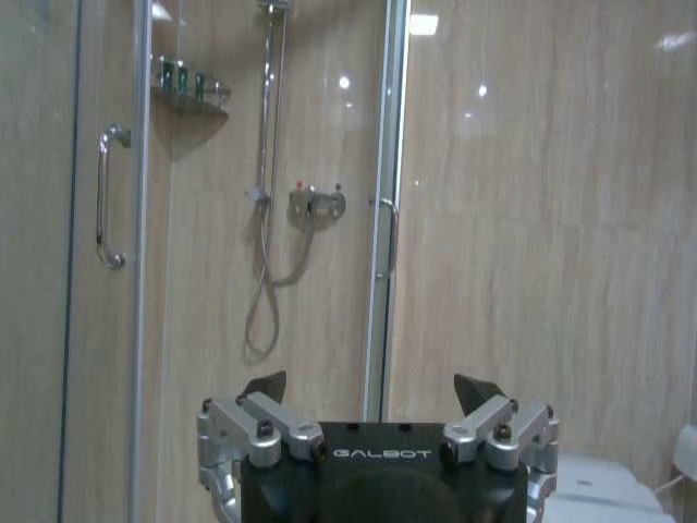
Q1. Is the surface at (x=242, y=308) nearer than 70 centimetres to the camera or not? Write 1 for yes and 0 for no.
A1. 0

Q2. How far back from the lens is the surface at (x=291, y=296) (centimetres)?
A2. 130.8 centimetres

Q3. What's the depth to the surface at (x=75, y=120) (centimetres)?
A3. 56.4 centimetres

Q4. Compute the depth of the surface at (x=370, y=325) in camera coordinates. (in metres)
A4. 0.915 metres

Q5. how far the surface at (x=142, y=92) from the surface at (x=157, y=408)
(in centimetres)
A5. 100.9 centimetres

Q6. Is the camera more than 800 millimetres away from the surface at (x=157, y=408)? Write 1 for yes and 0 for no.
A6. 1

